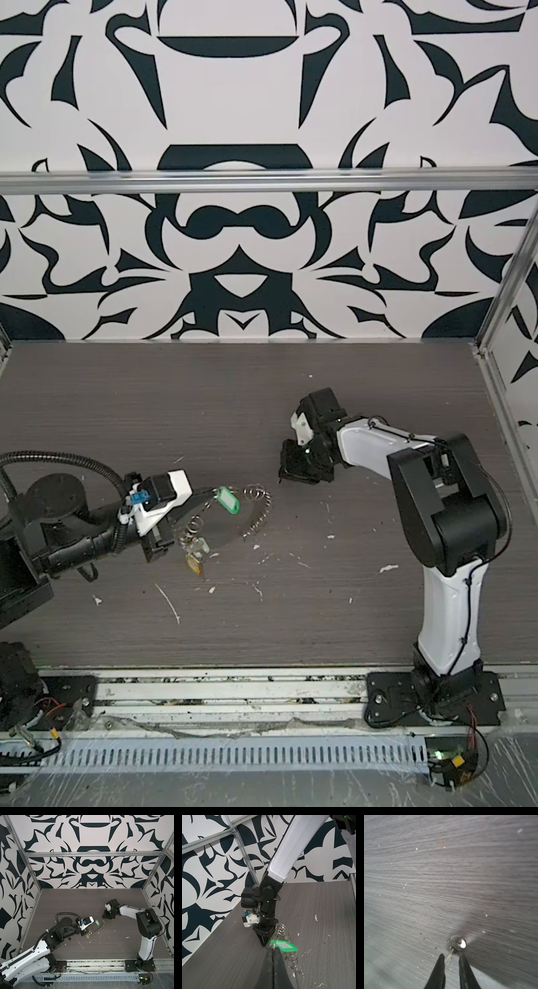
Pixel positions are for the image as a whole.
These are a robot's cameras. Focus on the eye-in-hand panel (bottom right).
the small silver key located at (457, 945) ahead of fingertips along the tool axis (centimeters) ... 0.9
